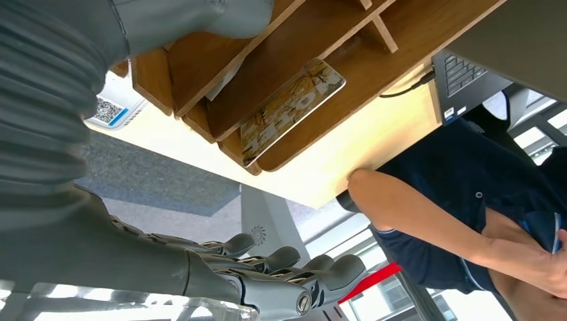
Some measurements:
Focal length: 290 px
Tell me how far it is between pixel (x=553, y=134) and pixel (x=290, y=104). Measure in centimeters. 364.5 cm
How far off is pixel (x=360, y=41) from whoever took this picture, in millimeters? 153 mm
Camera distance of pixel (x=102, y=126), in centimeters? 22.2 cm
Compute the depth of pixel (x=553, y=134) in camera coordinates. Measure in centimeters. 270.4 cm
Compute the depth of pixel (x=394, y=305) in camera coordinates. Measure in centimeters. 299.4 cm
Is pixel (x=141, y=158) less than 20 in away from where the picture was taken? No
